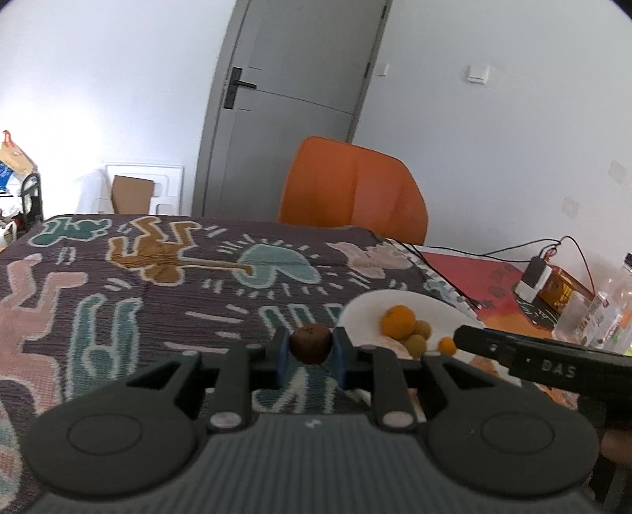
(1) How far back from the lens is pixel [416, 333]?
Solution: Its depth is about 294 mm.
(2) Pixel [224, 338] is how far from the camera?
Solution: The camera is 253 mm from pixel [224, 338].
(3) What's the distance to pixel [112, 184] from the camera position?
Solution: Looks like 1283 mm.
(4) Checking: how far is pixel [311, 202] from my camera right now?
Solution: It's roughly 739 mm from the lens.
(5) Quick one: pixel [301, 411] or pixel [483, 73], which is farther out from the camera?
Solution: Pixel [483, 73] is the farther one.
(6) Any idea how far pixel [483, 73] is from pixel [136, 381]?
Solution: It's about 1287 mm.
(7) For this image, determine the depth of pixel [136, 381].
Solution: I'd estimate 71 mm.
